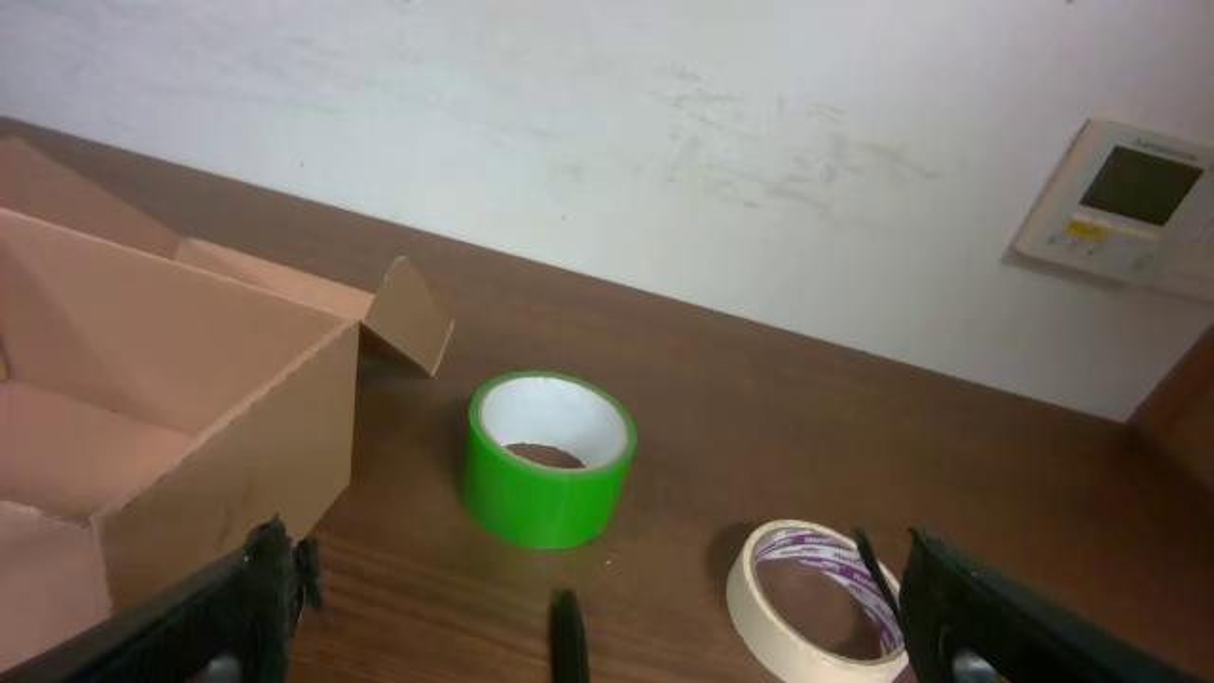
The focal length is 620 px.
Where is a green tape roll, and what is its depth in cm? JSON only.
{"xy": [537, 503], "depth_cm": 29.5}
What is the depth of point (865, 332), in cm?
62.7
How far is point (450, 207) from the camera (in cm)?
60.9
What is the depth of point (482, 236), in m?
0.62
